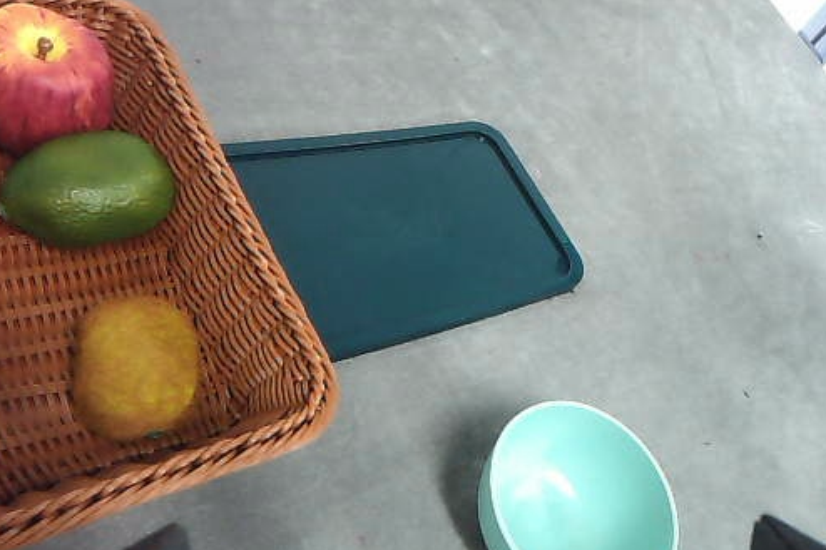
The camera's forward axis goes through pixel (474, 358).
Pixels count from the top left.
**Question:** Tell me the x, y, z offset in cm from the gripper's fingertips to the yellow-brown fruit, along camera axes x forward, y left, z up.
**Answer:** (21.6, 15.1, 2.6)

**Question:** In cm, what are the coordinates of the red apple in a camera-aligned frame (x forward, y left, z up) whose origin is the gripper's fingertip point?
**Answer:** (24.6, 21.2, 16.8)

